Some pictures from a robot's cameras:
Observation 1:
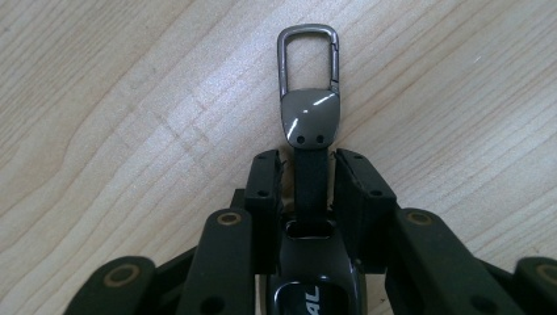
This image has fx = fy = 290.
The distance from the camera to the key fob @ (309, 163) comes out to 9.0cm.
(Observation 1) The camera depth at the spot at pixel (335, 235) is 9.1cm.
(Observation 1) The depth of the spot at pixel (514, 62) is 9.9cm.
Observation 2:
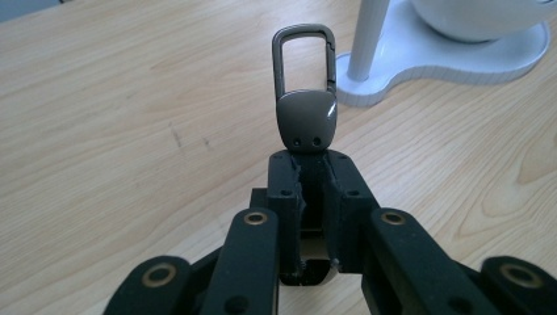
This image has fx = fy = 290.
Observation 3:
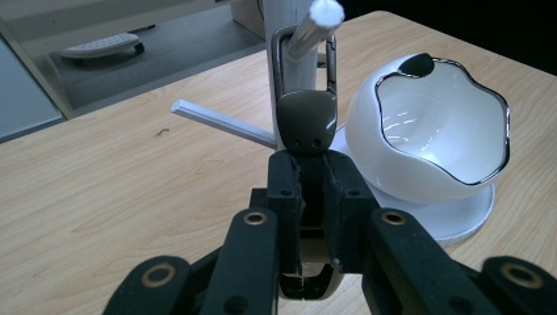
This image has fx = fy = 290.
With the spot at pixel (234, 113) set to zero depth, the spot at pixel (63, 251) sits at -12.6cm.
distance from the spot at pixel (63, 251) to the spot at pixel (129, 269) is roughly 6.7cm
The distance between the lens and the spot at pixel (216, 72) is 44.7cm.
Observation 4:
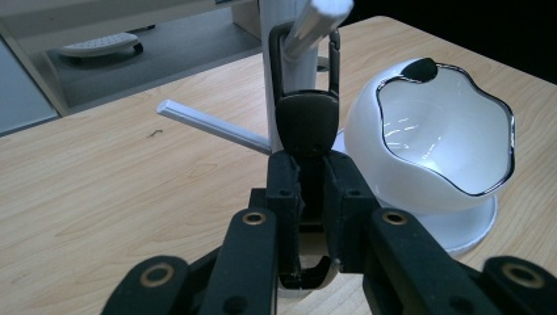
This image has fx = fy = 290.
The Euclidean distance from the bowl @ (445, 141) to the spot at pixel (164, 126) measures 31.4cm.
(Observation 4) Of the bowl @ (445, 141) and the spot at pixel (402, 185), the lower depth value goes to the spot at pixel (402, 185).
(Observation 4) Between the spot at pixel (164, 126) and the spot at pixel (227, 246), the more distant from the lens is the spot at pixel (164, 126).
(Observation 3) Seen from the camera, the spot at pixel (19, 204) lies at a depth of 28.4cm.
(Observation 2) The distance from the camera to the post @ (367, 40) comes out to 22.3cm.
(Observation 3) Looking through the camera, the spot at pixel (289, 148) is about 11.2cm away.
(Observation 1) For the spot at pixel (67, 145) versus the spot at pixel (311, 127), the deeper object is the spot at pixel (67, 145).
